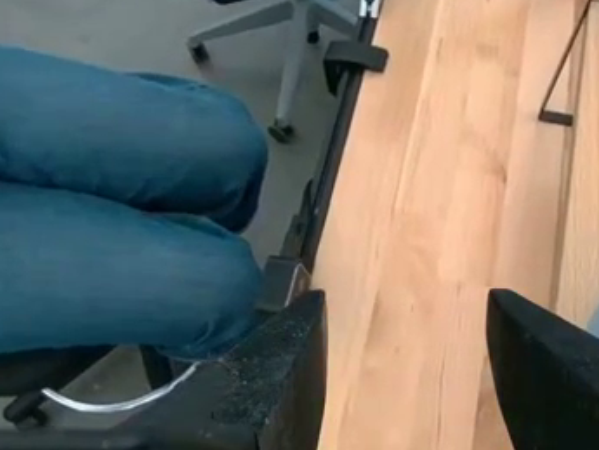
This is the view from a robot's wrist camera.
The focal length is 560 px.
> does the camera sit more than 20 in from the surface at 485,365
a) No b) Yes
a
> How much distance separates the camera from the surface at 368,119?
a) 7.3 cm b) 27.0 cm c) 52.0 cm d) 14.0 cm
c
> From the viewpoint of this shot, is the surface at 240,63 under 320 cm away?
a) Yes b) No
a
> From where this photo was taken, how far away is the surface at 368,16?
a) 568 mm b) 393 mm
a
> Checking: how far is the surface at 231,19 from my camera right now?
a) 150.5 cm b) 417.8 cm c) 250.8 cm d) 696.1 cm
a
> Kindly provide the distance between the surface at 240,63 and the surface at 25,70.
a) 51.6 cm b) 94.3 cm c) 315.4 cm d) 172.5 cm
b
